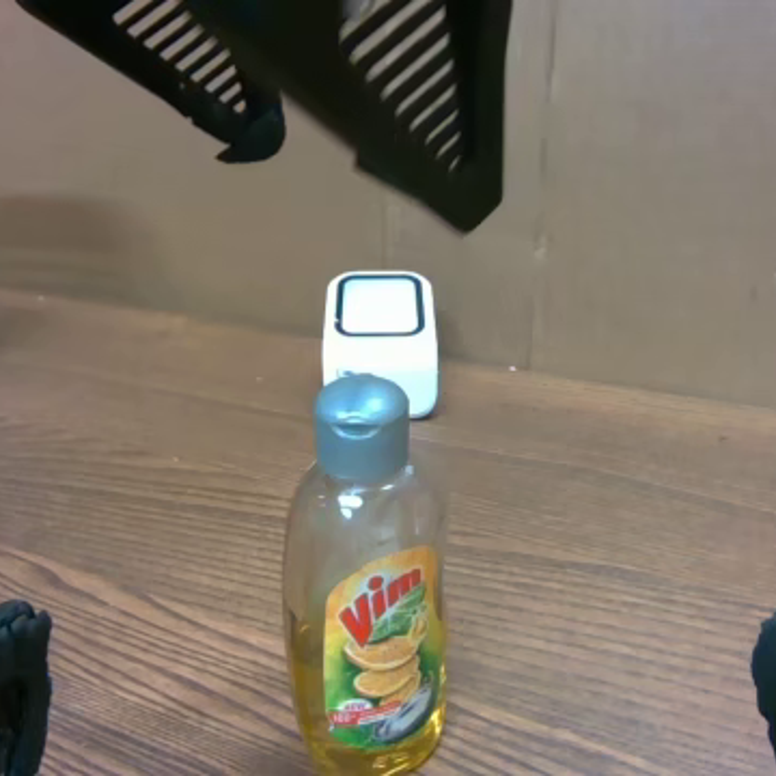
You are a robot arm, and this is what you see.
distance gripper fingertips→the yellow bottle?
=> ~135 mm
